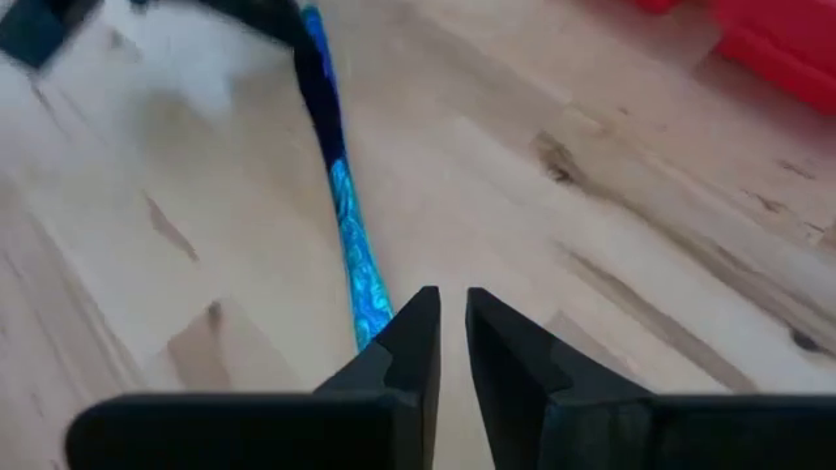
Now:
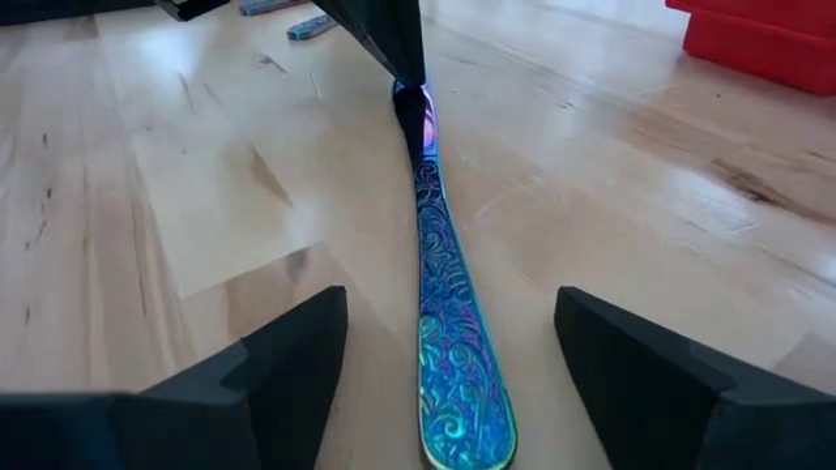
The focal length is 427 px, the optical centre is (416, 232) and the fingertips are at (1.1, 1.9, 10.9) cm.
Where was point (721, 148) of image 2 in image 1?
[548, 113]
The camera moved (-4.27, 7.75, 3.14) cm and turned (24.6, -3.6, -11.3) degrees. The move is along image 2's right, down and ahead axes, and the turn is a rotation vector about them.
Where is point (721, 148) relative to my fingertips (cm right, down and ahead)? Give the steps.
In image 1: (548, 113)
Lens distortion: small
With the camera's turn undone = (548, 113) rotated by (-24.6, 3.6, 11.3) degrees = (579, 329)
Disparity in y = 329 - 148 = 181 px
Pixels from centre = 329 - 232 = 97 px
Depth = (focal length * move down - pixels from centre * move ahead) / disparity = (427 * 7.75 - 97 * 3.14) / 181 = (3309.25 - 304.58) / 181 = 3004.67 / 181 = 16.6 cm
Right of the camera = (x - centre x) * depth / focal length = (721 - 416) * 16.6 / 427 = 11.9 cm
Down from the camera = (y - centre y) * depth / focal length = (148 - 232) * 16.6 / 427 = -3.3 cm
From the fingertips = (right, down, depth) - fingertips = (11.9, -3.3, 16.6) - (1.1, 1.9, 10.9) = (10.8, -5.2, 5.7) cm
If I closed now, would that point be between the fingertips? no
